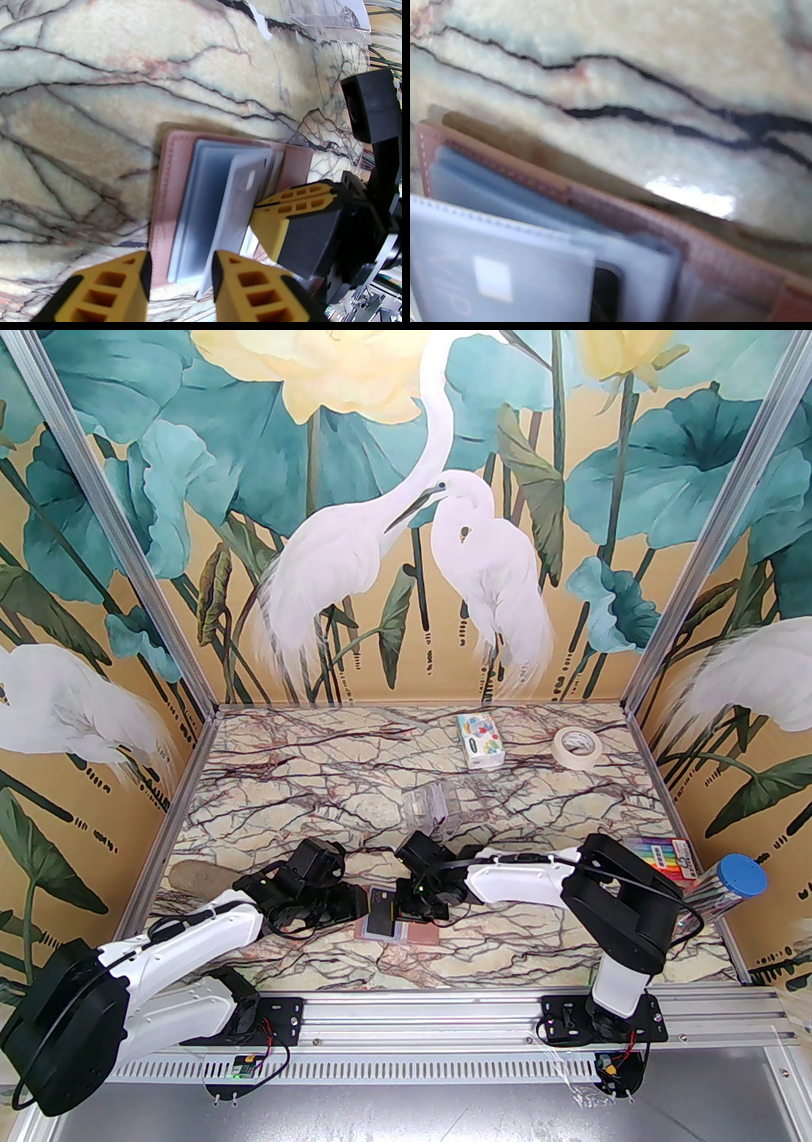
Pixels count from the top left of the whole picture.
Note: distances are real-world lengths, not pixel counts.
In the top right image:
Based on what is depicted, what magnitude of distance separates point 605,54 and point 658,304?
0.153ft

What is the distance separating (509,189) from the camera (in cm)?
8.1

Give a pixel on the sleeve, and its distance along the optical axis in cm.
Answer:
(639, 277), 6.8 cm

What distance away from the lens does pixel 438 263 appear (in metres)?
0.081

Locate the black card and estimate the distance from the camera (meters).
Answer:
[605,318], 0.074 meters

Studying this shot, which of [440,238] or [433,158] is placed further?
[433,158]

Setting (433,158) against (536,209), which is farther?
(433,158)

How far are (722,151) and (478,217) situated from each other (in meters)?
0.047

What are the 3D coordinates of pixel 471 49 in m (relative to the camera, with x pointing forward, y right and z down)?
(0.089, -0.035, -0.027)

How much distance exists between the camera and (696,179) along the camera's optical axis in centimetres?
6.6

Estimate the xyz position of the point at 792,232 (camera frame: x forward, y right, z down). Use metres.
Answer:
(0.058, 0.030, 0.012)

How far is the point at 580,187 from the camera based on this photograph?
75mm

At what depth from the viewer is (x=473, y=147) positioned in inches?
3.50

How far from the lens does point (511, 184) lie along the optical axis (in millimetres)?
82

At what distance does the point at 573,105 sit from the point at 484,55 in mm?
29

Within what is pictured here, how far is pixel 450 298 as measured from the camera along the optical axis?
8.5 centimetres

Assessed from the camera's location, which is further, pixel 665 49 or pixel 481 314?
pixel 481 314

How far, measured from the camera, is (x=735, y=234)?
6.4 centimetres

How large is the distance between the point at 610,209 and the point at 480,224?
0.084 feet
